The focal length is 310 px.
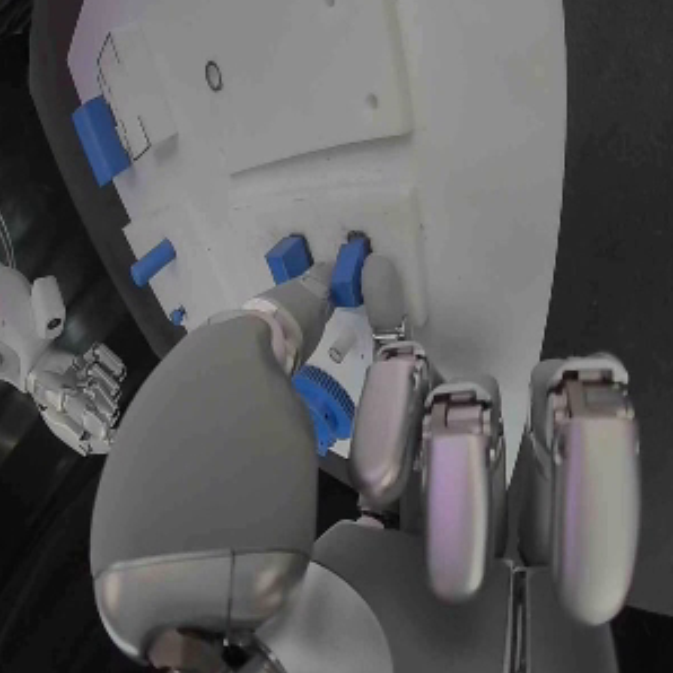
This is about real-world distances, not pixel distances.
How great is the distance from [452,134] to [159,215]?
227 millimetres

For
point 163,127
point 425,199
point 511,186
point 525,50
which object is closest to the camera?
point 525,50

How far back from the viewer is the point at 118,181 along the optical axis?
260 millimetres

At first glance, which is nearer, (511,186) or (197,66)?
(511,186)

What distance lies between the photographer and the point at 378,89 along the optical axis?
0.297 ft

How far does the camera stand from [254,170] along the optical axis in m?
0.152

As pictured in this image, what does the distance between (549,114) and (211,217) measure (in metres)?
0.193

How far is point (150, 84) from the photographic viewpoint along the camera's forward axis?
0.480ft

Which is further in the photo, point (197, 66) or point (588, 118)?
point (197, 66)

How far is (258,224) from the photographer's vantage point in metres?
0.163

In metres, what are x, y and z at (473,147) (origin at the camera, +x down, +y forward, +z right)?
(-0.050, 0.090, 0.044)

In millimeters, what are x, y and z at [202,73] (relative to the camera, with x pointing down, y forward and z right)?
(-106, 127, -68)

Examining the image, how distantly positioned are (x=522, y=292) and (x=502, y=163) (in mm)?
41

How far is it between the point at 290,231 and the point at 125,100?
0.141 m

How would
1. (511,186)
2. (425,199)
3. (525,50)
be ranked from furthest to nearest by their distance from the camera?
(425,199) → (511,186) → (525,50)

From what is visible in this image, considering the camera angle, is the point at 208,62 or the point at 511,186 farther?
the point at 208,62

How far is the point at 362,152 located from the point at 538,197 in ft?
0.218

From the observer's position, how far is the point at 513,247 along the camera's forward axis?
0.325 feet

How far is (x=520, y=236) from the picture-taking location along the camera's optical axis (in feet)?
0.313

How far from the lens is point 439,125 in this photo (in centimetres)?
9.2

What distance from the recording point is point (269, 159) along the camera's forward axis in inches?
5.18

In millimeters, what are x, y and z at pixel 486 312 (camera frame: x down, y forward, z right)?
(-8, 121, 62)

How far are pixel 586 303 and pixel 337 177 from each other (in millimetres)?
110
